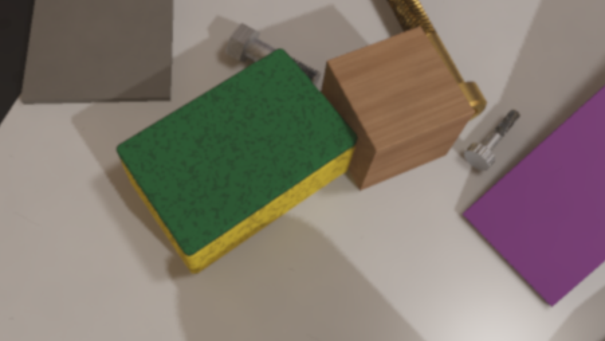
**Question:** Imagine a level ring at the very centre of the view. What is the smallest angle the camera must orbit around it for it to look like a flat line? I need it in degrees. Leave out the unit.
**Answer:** 67

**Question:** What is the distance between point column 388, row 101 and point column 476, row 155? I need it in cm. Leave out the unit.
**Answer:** 6.4

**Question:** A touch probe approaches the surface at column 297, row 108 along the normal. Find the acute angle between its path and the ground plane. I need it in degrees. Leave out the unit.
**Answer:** 90

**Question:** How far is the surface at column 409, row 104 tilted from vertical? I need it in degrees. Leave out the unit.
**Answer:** 90

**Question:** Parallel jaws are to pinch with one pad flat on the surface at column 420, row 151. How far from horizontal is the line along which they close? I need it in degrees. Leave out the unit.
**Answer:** 0

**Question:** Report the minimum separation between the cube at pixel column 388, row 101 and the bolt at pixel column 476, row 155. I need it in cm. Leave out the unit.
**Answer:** 0.7

